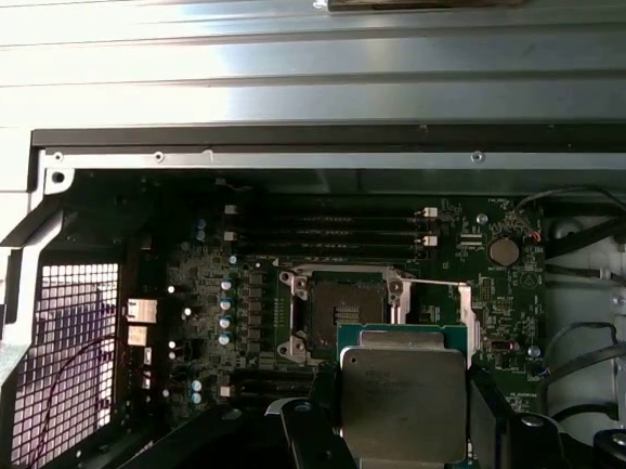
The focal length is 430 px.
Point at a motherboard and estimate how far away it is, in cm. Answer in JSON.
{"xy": [269, 273], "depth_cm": 32.9}
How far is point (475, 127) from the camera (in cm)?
17.4
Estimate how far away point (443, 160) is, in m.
0.175
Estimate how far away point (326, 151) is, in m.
0.181
